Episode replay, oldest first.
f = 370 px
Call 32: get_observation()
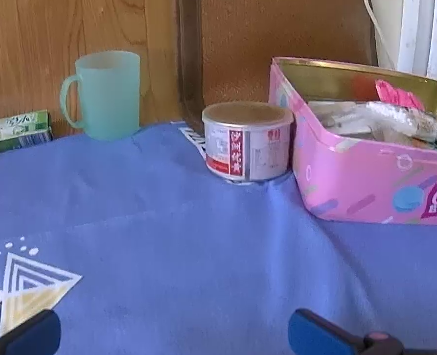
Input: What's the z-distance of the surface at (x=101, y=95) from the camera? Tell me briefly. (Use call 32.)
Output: Looks like 41.0 centimeters.
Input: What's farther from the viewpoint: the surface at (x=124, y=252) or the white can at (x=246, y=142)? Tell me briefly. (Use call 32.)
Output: The white can at (x=246, y=142) is deeper.
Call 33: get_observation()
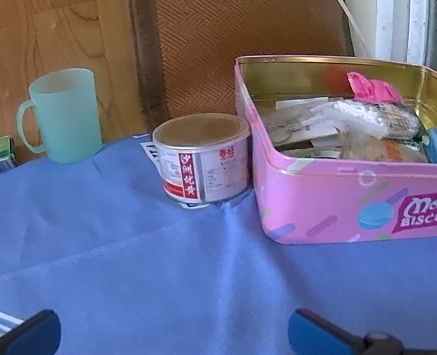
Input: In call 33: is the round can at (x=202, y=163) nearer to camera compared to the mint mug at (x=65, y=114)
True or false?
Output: true
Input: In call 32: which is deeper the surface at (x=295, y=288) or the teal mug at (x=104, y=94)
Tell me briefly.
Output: The teal mug at (x=104, y=94) is further away.
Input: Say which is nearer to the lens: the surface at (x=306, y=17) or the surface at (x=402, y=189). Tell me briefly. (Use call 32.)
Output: The nearer one is the surface at (x=402, y=189).
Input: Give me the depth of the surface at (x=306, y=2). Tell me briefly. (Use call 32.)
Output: I'd estimate 51.8 centimeters.
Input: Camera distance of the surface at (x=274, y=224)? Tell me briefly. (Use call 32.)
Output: The camera is 26.1 centimeters from the surface at (x=274, y=224).
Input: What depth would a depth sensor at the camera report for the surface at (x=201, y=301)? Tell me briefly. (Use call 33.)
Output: Roughly 21.3 centimeters.
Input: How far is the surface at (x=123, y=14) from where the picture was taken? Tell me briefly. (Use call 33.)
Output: Looks like 45.6 centimeters.
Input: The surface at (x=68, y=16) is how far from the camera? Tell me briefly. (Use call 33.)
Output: Its depth is about 42.7 centimeters.
